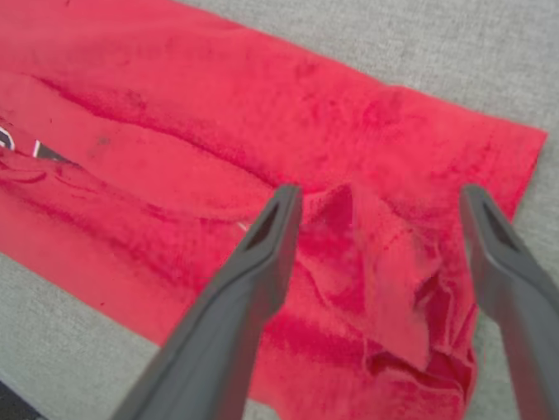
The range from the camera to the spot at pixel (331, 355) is 14.6 centimetres.
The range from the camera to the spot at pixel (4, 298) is 23.5 centimetres.
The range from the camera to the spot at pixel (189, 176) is 17.6 centimetres.
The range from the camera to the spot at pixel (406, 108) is 14.2 centimetres.
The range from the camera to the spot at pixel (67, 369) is 21.2 centimetres.
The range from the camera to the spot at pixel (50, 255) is 20.3 centimetres.
